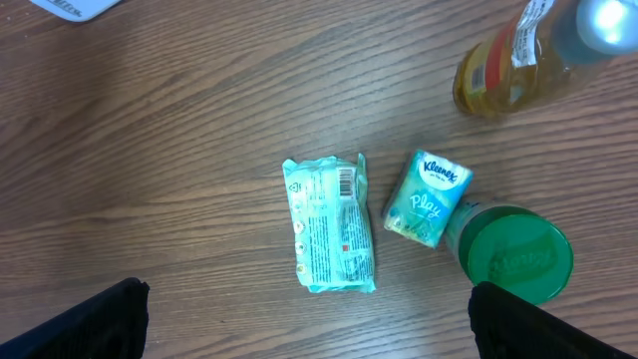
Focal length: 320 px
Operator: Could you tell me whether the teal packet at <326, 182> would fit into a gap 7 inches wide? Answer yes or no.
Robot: yes
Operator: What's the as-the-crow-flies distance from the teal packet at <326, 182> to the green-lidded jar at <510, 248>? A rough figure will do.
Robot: 6 inches
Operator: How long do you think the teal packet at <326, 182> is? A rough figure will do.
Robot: 5 inches
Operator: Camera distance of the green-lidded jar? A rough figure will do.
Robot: 8 inches
